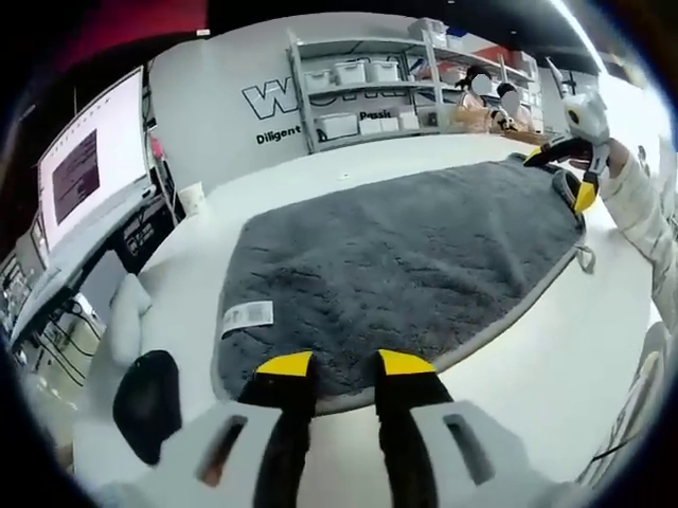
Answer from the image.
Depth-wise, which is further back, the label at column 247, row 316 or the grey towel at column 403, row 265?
The grey towel.

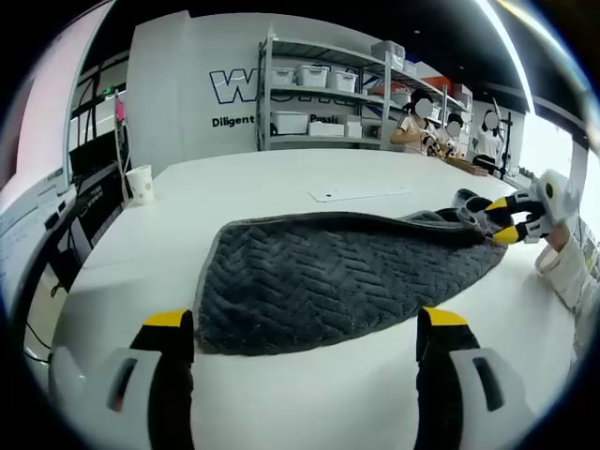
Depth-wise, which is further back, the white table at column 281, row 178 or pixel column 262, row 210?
The white table at column 281, row 178.

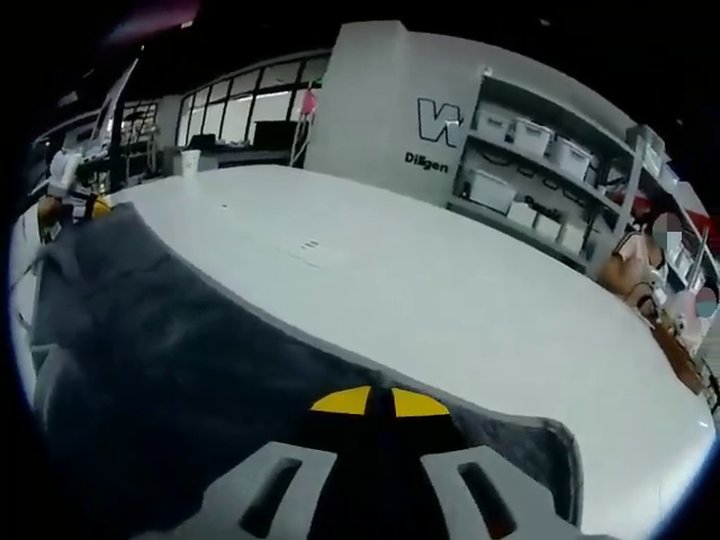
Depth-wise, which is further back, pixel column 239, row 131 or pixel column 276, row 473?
Pixel column 239, row 131.

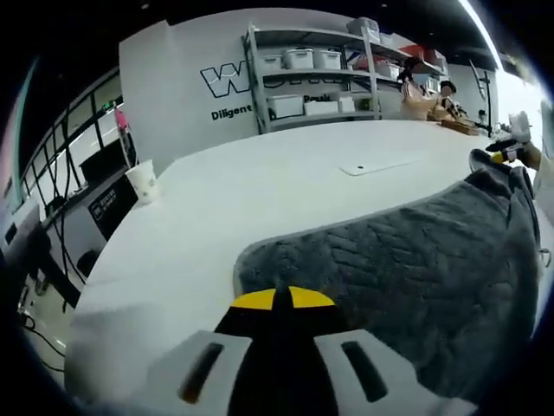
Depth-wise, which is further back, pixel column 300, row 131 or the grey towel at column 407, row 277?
Pixel column 300, row 131.

